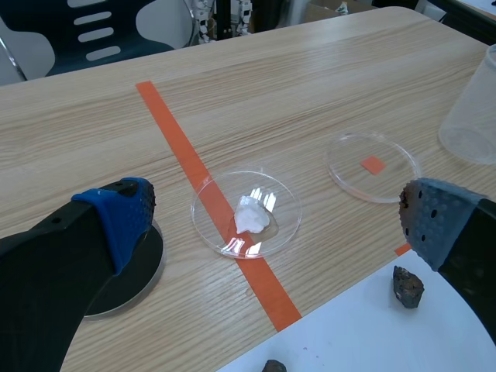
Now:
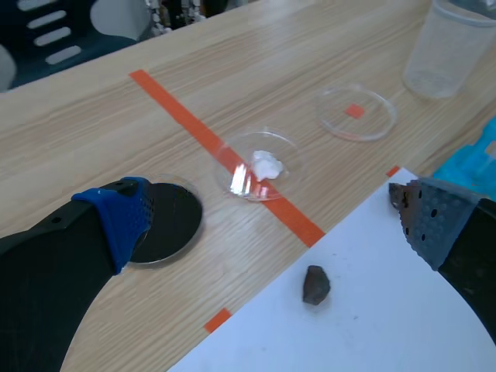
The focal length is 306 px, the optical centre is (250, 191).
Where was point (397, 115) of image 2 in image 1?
[422, 177]
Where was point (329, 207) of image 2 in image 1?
[315, 281]
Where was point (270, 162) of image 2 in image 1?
[256, 212]
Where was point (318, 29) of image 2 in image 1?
[351, 65]
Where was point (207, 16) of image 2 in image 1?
[252, 33]
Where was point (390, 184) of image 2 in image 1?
[395, 268]
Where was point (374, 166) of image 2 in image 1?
[382, 237]
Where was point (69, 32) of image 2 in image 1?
[112, 32]
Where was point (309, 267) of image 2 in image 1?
[268, 363]
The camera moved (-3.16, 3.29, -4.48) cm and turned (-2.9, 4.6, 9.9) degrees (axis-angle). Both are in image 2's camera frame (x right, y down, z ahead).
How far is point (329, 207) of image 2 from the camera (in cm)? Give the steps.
Match in image 1: (315, 281)
Lens distortion: small
Without the rotation = (315, 281) rotated by (2.9, -4.6, -9.9) degrees = (302, 253)
Shift in y = 253 - 207 = 46 px
Pixels from centre = 253 - 191 = 62 px
Depth = (focal length * move down - pixels from centre * move ahead) / shift = (306 * 3.29 - 62 * (-4.48)) / 46 = (1006.74 - (-277.76)) / 46 = 1284.5 / 46 = 27.9 cm
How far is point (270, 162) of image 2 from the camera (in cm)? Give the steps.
Match in image 1: (256, 212)
Lens distortion: small
Without the rotation = (256, 212) rotated by (2.9, -4.6, -9.9) degrees = (234, 197)
Shift in x = 234 - 270 = -36 px
Pixels from centre = 234 - 250 = -16 px
Depth = (focal length * move right - pixels from centre * move ahead) / shift = (306 * (-3.16) - (-16) * (-4.48)) / (-36) = (-966.96 - 71.68) / (-36) = -1038.64 / (-36) = 28.9 cm
